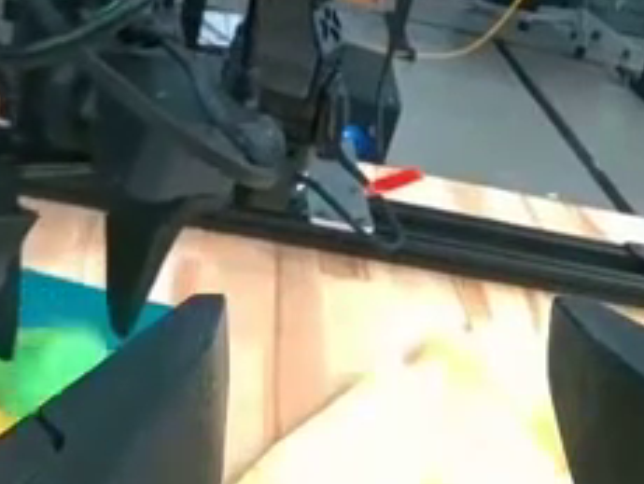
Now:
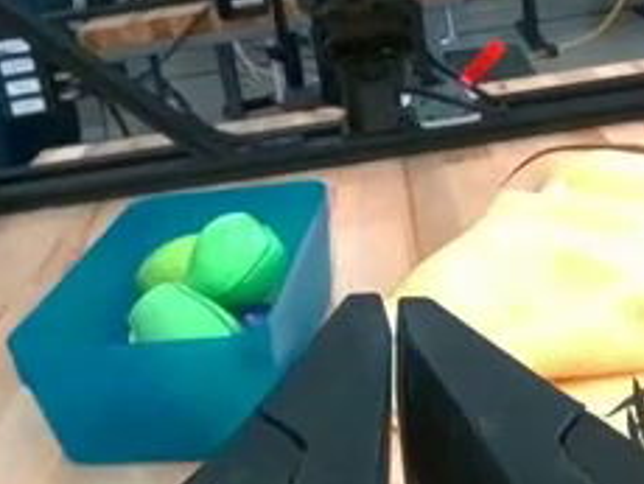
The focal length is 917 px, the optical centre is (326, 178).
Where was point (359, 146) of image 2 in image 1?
[238, 219]
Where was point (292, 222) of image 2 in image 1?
hidden
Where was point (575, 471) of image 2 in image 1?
on the gripper
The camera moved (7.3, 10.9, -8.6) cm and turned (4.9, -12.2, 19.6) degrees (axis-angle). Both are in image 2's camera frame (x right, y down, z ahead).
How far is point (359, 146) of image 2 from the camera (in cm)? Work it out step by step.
In image 1: (238, 219)
Lens distortion: small
Corrected for the turn = (238, 219) rotated by (-4.9, 12.2, -19.6) degrees = (463, 291)
Disparity in y = 291 - 146 = 145 px
Pixels from centre = 291 - 178 = 113 px
Depth = (focal length * move down - pixels from centre * move ahead) / disparity = (917 * 10.9 - 113 * (-8.6)) / 145 = (9995.3 - (-971.8)) / 145 = 10967.1 / 145 = 75.6 cm
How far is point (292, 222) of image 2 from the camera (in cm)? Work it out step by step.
In image 1: hidden, so can't triangulate
Estimated depth ~ 54.7 cm
